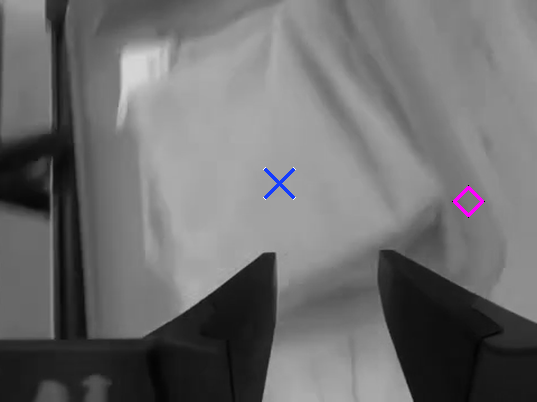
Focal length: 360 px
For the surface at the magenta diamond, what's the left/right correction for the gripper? right: 81 mm
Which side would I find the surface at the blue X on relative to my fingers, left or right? left
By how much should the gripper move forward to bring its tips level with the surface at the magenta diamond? 81 mm
